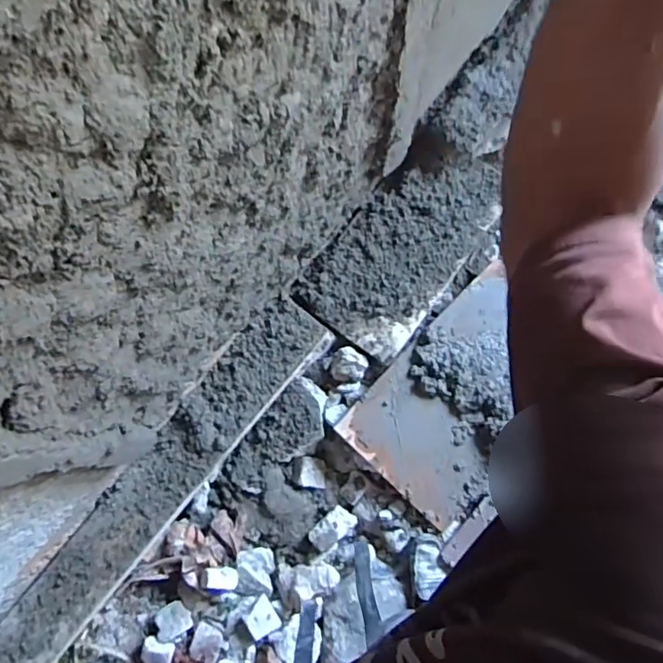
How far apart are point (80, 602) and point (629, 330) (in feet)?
4.873

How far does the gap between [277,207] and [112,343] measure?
1.261 ft

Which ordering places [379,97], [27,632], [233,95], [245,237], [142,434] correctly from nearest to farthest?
[233,95]
[245,237]
[379,97]
[142,434]
[27,632]

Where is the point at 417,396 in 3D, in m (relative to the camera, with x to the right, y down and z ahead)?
(0.225, 0.171, 1.384)

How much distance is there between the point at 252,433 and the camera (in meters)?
1.435

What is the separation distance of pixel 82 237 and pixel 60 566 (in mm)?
1126

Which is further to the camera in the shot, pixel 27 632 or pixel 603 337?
pixel 27 632

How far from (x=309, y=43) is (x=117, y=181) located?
322mm

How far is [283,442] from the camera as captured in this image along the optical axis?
56.49 inches

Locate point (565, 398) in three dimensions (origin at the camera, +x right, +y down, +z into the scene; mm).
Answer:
(119, 34, 269)

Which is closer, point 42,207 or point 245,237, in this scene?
point 42,207

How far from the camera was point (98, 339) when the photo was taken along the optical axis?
2.427 ft

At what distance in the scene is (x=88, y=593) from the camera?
132.9 centimetres

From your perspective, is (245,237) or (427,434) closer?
(245,237)

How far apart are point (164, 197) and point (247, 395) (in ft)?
2.683

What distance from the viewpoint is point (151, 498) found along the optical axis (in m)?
1.359

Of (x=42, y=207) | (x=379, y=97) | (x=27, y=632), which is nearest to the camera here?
(x=42, y=207)

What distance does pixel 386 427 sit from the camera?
138.7 cm

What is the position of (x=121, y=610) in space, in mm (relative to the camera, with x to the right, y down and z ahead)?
(-570, 756, 1434)

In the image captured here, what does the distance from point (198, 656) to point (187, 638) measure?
54 millimetres

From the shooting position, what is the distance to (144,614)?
1443 mm

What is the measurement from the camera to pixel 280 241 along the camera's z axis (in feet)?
3.693

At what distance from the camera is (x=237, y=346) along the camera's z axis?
1399 mm
